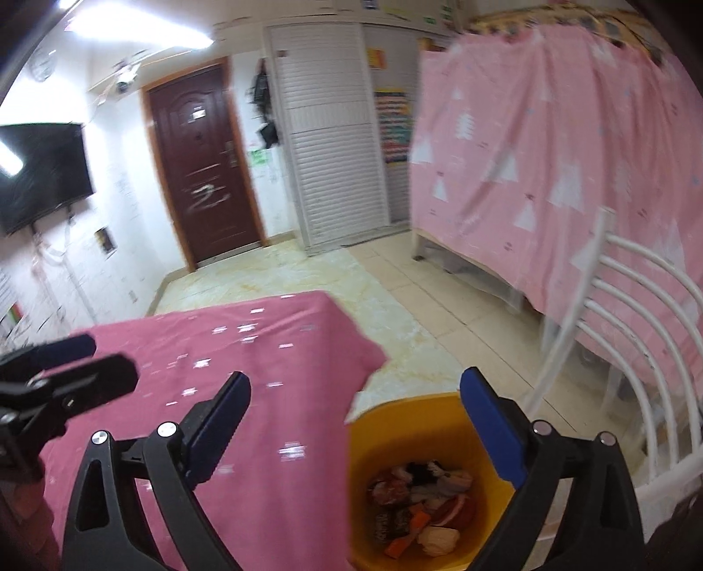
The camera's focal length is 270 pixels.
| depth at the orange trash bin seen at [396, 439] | 34.3 cm |
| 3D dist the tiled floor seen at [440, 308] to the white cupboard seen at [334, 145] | 146.0 cm |
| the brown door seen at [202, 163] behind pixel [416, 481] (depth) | 168.7 cm |
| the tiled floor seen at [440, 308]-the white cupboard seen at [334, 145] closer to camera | the tiled floor |
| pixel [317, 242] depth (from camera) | 224.3 cm |
